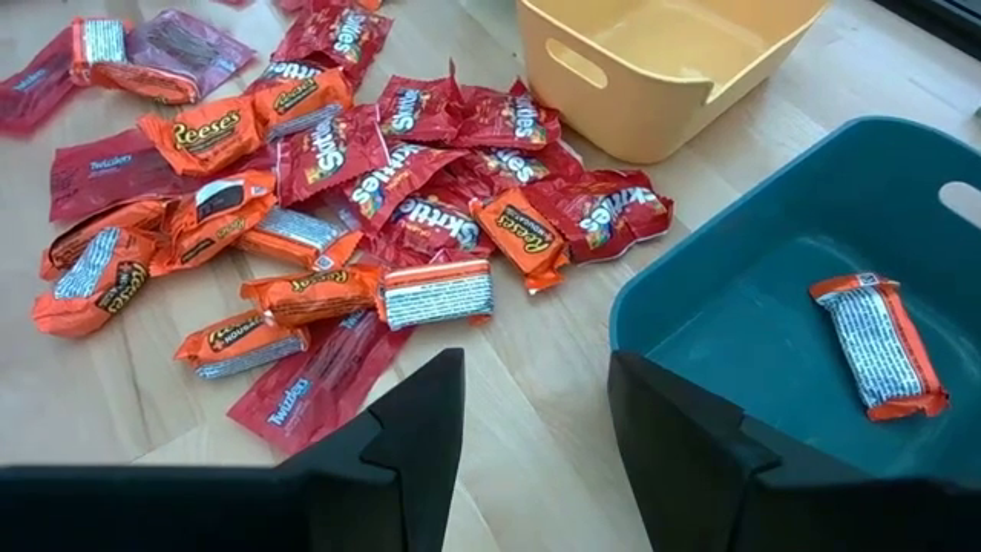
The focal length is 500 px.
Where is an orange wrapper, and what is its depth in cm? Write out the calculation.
Location: (523, 232)
Edges: (497, 198), (559, 282)
Apparent size = sqrt((559 - 497)^2 + (282 - 198)^2) = 104 px
Real size: about 5.9 cm
Depth = focal length * real size / apparent size = 500 * 5.9 / 104 = 28.4 cm
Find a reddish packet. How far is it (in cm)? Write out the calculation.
Location: (301, 400)
Edges: (263, 440), (380, 322)
Apparent size = sqrt((380 - 263)^2 + (440 - 322)^2) = 166 px
Real size: about 7.7 cm
Depth = focal length * real size / apparent size = 500 * 7.7 / 166 = 23.2 cm
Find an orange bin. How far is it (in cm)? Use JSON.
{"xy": [632, 77], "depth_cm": 26.1}
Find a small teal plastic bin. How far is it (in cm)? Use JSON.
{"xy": [716, 315], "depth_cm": 26.8}
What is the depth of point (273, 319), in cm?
23.6
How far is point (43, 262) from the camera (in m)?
0.277
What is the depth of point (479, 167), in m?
0.311
